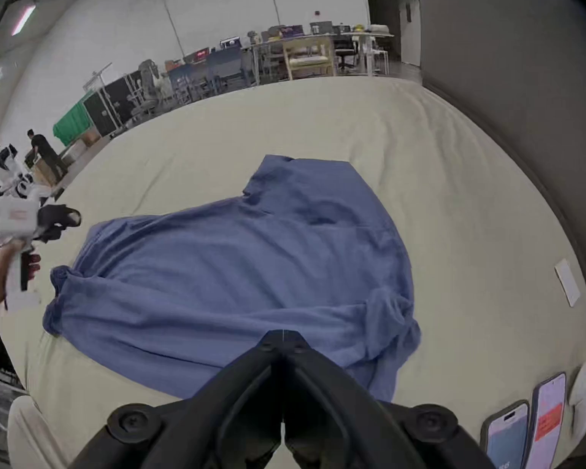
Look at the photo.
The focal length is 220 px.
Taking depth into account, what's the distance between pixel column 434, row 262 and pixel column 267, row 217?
~233 mm.
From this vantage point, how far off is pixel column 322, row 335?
~162 mm.
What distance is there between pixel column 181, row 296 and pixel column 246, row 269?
~90 mm.
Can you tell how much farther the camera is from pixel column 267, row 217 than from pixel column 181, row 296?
~66 mm.
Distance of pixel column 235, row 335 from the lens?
~167 mm.
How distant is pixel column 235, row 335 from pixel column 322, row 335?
~73 mm.
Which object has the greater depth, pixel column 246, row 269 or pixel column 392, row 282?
Pixel column 246, row 269.
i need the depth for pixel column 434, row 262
~237 mm.
